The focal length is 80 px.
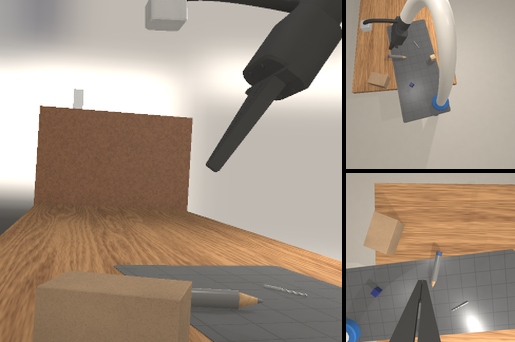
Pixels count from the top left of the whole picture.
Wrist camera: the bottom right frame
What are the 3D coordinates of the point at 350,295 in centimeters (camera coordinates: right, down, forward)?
(-26.7, 12.8, 28.3)

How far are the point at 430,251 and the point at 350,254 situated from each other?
1.052 m

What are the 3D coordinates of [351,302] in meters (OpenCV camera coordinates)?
(-0.267, 0.150, 0.285)

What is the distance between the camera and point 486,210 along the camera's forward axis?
0.253 m

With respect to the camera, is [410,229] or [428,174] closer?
[410,229]

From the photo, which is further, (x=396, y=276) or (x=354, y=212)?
(x=354, y=212)

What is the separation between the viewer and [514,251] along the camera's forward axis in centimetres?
25.8

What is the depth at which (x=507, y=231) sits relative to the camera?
0.838 ft

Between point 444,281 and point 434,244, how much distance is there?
122 mm

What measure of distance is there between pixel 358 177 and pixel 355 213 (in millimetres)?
351

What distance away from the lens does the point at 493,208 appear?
9.92 inches

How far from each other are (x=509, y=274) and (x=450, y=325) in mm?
251

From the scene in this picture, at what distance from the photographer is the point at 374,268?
274 mm

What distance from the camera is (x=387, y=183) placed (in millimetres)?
256

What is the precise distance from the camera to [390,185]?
255 millimetres

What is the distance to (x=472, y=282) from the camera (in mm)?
268

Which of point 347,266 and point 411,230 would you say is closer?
point 411,230
